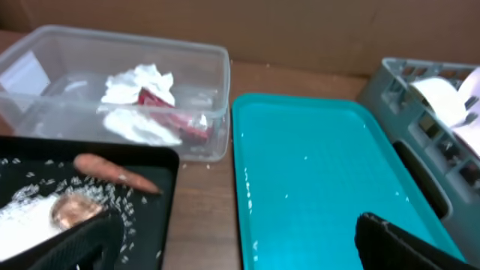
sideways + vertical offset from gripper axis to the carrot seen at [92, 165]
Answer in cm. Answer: left by 20 centimeters, down by 11 centimeters
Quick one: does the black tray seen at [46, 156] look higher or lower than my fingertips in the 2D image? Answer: higher
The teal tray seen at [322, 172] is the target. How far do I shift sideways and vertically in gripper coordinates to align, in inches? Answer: right by 5 inches, down by 6 inches
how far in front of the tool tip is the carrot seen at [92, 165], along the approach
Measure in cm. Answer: 20 centimeters
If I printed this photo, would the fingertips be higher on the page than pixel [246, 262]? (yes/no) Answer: yes
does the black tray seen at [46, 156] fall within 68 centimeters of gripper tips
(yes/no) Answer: yes
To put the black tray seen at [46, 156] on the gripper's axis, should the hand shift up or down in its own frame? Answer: down
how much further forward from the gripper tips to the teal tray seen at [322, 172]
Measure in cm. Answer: 27 centimeters
